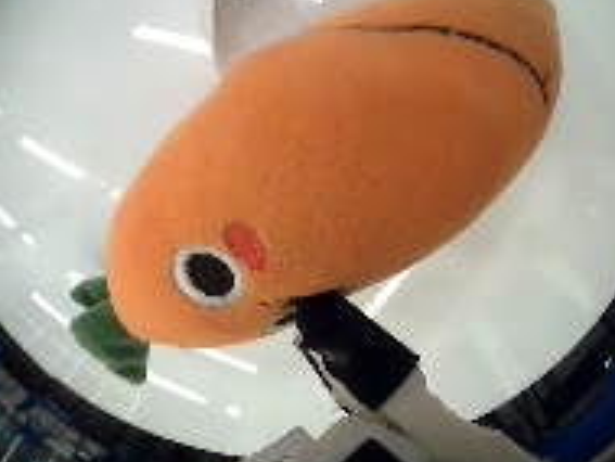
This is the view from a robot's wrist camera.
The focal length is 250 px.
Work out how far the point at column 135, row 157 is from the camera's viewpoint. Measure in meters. Approx. 0.085 m
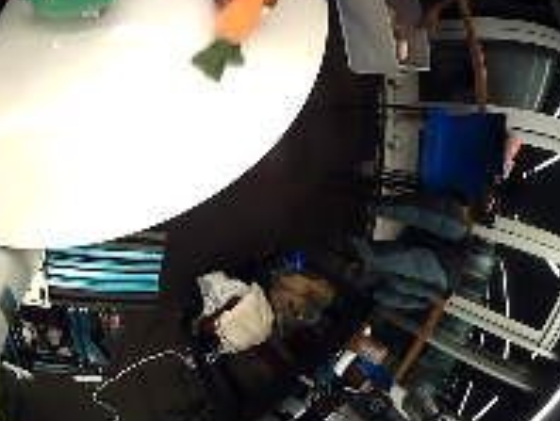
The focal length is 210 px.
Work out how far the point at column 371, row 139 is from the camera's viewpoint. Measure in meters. Approx. 2.055 m
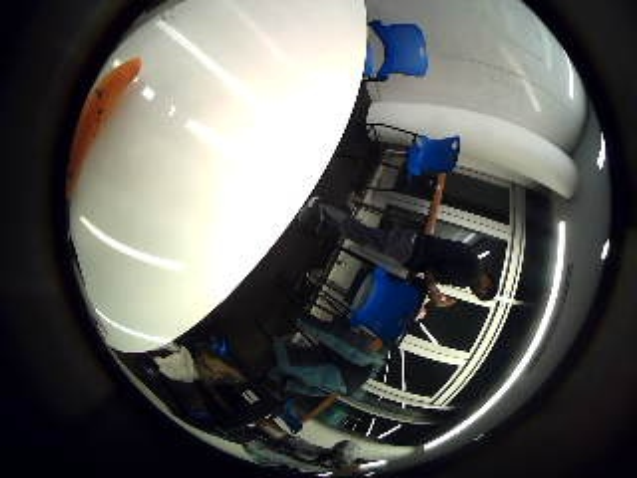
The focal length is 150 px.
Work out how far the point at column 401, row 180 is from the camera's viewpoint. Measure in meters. Approx. 2.337 m
